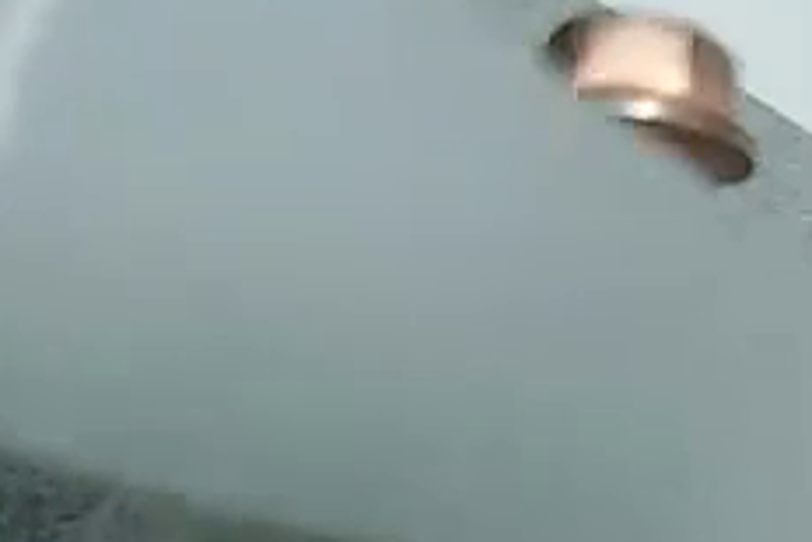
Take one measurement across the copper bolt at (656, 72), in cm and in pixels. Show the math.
Physical size ≈ 1.6 cm
Edges: (571, 18), (745, 129)
Apparent size = √((745 − 571)² + (129 − 18)²) = 206 px
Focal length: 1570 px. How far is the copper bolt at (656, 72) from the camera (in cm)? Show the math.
Depth = focal length × physical size / apparent size = 1570 × 1.6 / 206 = 12.2 cm
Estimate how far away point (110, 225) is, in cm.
5.3
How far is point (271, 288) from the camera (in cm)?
5.6
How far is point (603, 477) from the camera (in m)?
0.066
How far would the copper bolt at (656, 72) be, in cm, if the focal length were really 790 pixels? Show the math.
Depth = focal length × physical size / apparent size = 790 × 1.6 / 206 = 6.1 cm
